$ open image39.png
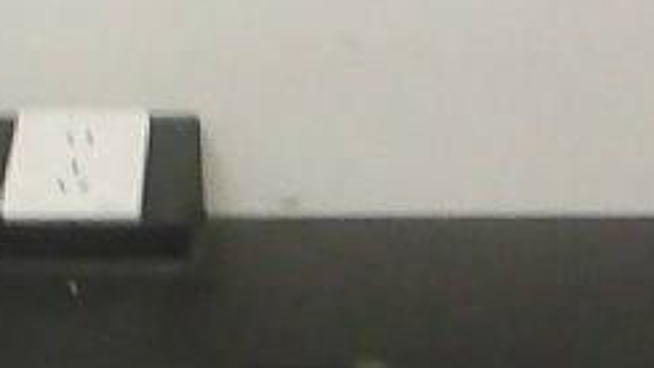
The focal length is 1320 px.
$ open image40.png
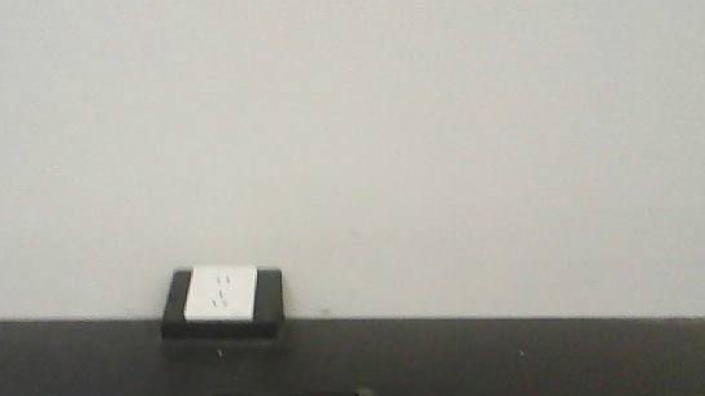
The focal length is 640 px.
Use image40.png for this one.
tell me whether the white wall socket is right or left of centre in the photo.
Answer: Left.
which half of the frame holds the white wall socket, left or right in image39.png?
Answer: Left.
